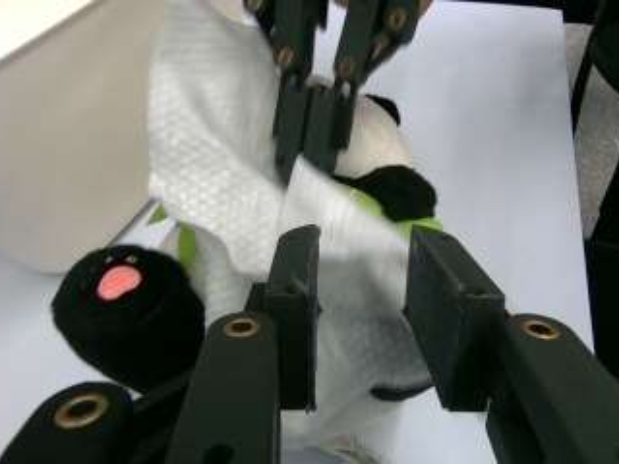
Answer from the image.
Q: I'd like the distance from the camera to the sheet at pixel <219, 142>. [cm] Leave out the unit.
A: 14.9
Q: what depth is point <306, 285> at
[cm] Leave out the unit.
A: 7.7
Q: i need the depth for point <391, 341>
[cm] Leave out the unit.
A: 13.6
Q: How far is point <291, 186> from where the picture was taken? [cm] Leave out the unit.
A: 15.1
